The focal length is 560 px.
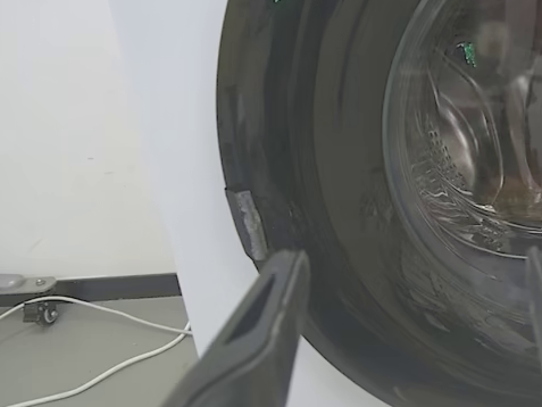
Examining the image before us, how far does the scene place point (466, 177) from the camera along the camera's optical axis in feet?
1.332

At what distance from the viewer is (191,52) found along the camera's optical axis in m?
0.369

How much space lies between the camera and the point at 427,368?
15.64 inches

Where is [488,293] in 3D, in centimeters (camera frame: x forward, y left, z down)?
(40.0, -16.2, 6.9)

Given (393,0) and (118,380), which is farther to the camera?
(118,380)

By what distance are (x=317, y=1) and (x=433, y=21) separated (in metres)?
0.076

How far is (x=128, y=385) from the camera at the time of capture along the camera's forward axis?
0.977 meters

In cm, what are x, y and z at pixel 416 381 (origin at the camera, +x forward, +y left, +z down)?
(40.1, -10.5, 13.4)

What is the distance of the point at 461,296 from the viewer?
1.296 feet

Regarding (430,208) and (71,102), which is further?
(71,102)

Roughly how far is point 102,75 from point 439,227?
763 millimetres

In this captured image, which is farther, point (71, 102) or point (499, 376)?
point (71, 102)

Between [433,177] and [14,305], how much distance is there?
106.7cm

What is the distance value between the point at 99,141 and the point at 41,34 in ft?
0.612

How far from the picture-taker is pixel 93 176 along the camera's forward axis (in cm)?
111.7

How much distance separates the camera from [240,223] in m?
0.368

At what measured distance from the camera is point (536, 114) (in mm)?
387

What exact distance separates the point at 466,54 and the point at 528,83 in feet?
0.181

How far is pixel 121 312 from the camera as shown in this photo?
119.1 centimetres

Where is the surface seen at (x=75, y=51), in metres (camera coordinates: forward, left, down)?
(1.007, 0.300, -0.240)

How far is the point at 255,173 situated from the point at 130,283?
909 mm
